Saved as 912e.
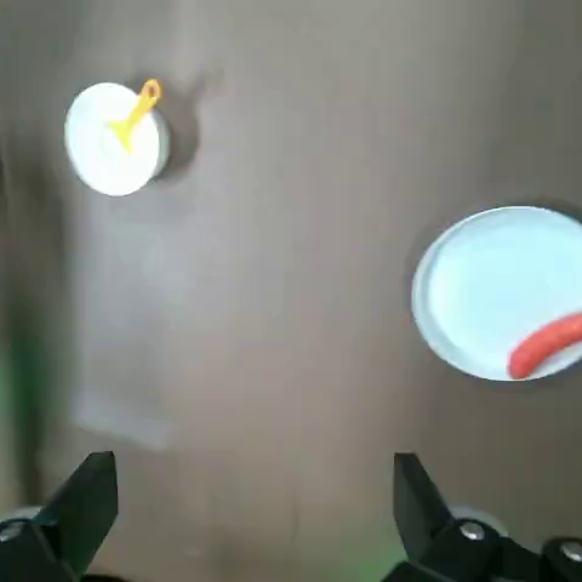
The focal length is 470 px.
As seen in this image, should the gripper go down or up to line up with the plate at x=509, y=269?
up
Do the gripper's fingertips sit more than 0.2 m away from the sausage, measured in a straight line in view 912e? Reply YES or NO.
YES
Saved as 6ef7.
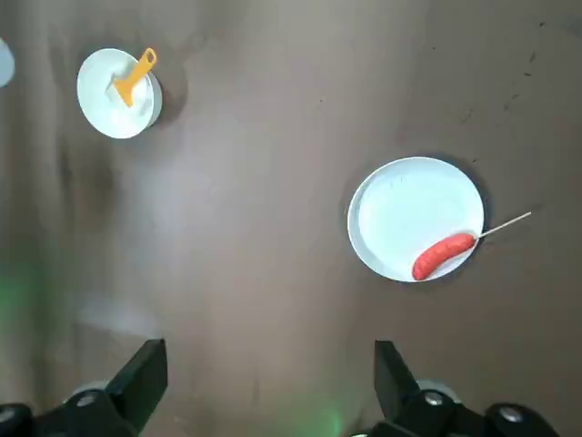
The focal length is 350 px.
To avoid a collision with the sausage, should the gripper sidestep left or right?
left
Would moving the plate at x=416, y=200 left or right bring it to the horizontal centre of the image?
left
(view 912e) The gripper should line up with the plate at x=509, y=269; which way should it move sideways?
right
